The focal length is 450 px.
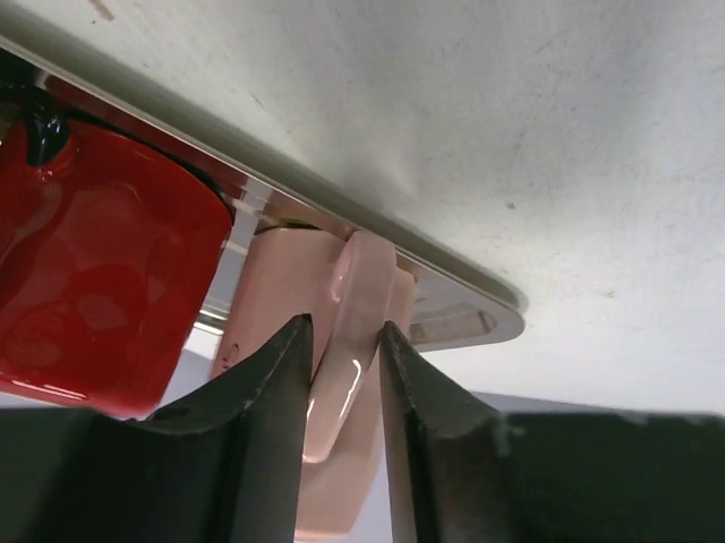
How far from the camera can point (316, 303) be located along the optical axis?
161 millimetres

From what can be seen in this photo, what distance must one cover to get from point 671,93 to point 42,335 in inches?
6.73

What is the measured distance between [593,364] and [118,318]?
25.3 cm

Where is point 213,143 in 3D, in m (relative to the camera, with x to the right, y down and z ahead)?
(-0.046, -0.042, 0.139)

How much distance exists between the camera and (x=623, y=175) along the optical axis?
11.5 centimetres

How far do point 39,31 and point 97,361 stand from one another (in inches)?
3.69

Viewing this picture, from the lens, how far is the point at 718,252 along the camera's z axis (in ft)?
0.447

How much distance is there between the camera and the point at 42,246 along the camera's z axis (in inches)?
5.11

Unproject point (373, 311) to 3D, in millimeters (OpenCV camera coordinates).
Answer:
(4, 11, 136)

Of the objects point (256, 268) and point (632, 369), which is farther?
point (632, 369)

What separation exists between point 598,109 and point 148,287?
141mm

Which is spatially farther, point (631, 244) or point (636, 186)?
point (631, 244)

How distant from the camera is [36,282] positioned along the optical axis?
12.9 cm

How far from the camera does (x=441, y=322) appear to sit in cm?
24.7

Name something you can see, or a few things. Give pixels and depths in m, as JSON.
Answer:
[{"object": "glossy red mug", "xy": [102, 260], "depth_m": 0.139}, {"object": "pale pink mug", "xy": [278, 294], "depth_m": 0.167}]

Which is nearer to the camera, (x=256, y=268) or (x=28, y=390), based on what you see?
(x=28, y=390)

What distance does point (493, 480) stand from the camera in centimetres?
3.1

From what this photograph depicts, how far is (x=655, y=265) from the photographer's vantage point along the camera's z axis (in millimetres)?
151
